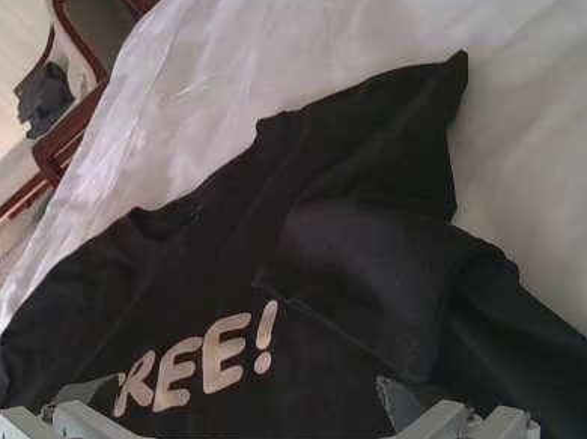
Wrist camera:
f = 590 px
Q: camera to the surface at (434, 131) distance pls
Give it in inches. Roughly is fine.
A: 14 in.
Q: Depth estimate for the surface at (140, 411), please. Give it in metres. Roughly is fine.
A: 0.37 m.
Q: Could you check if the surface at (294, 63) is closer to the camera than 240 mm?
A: No.
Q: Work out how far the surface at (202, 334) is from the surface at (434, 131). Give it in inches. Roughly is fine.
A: 8 in.
